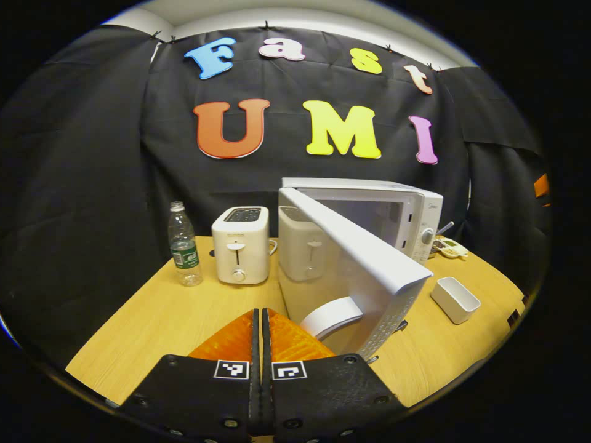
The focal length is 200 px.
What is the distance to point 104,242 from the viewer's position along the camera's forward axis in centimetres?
44.9

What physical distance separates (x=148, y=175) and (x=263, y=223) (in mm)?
601

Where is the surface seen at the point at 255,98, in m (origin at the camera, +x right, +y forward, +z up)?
(-0.142, 0.647, 0.577)

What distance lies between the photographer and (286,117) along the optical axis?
69.2 centimetres

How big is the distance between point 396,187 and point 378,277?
0.429 metres

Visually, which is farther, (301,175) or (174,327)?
(301,175)

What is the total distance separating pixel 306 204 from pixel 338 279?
4.97 inches

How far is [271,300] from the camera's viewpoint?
370mm

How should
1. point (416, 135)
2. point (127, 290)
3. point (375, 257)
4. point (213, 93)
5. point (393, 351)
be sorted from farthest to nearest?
point (416, 135), point (213, 93), point (127, 290), point (393, 351), point (375, 257)

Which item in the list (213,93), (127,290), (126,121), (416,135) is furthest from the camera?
(416,135)

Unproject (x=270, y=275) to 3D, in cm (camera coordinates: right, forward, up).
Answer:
(-5.9, 46.7, -15.1)

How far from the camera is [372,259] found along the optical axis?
0.114 metres

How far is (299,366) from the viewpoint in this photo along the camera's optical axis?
62mm

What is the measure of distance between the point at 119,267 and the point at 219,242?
544 millimetres

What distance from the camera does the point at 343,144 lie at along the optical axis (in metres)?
0.760

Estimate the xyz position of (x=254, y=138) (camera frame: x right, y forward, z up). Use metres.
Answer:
(-0.148, 0.687, 0.365)

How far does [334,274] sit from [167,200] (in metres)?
0.770

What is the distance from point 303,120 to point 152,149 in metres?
0.635

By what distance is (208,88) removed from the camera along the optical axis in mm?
591

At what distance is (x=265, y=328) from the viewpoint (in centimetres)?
10.5

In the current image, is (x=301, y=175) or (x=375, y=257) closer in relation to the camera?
(x=375, y=257)

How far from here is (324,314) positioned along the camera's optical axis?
4.70 inches

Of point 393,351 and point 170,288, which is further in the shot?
point 170,288
